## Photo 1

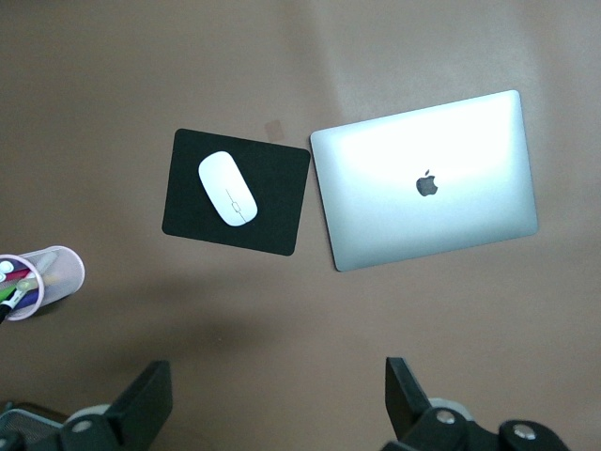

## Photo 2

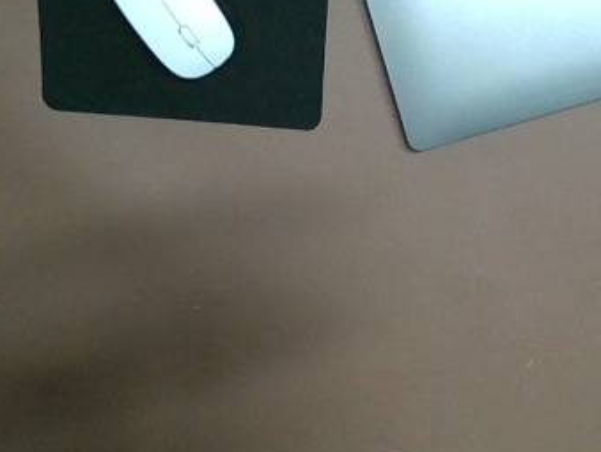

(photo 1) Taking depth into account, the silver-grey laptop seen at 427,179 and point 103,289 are 526mm apart.
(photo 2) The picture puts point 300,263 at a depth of 550mm.
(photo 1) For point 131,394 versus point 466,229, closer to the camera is point 131,394.
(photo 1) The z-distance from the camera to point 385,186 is 532mm.
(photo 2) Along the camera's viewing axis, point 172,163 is 538mm out.
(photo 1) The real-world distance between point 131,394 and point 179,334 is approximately 486mm.
